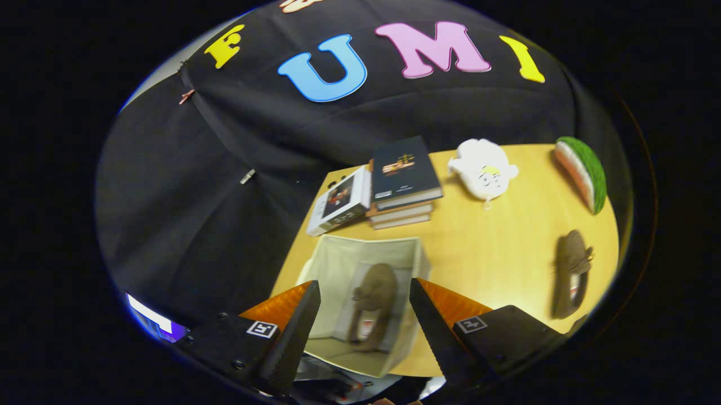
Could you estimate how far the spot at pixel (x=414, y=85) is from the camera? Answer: Somewhere near 51.0cm.
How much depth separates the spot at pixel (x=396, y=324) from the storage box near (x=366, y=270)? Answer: Looks like 11.4cm.
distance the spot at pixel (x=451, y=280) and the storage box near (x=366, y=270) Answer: It comes to 20.1cm.
